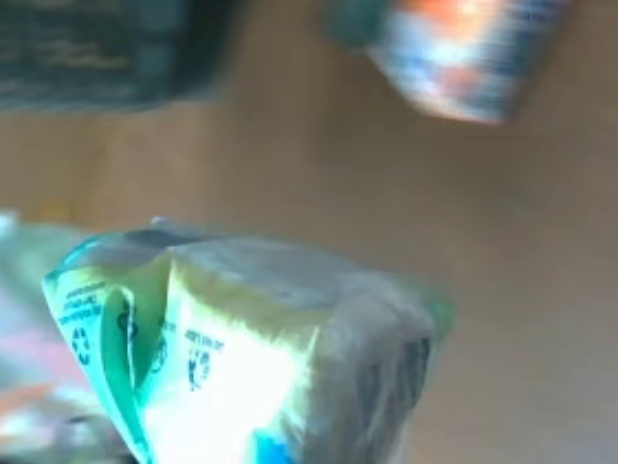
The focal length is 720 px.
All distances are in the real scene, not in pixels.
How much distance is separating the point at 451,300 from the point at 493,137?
5.8cm

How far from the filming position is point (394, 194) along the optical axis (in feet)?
0.981

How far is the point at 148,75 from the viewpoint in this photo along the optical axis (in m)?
0.479

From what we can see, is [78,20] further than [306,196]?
Yes

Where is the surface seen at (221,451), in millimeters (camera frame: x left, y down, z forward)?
(9, 23, 71)

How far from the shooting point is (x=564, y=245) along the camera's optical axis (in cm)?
21.7

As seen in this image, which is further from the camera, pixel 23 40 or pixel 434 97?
pixel 23 40

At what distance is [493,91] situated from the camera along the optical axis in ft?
0.785

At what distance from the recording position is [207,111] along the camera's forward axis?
0.528 meters

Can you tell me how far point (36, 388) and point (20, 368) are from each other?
0.045 meters

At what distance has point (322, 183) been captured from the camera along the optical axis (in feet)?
1.168

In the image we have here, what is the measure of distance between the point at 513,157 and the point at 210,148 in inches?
12.24

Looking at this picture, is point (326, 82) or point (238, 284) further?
point (326, 82)

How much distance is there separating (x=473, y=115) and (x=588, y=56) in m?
0.039

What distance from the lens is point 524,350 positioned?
0.226 meters

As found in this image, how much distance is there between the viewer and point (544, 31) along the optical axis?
23.1cm

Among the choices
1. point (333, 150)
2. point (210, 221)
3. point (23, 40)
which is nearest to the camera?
point (333, 150)

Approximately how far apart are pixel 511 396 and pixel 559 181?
6.8cm

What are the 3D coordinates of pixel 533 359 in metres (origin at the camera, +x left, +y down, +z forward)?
(-0.067, 0.039, 0.222)

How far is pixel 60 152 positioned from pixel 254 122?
1.812ft

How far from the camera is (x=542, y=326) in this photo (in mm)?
221

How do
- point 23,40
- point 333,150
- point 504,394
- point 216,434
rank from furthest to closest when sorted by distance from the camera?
point 23,40 → point 333,150 → point 504,394 → point 216,434

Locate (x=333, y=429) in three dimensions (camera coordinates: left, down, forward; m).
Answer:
(-0.002, 0.019, 0.069)
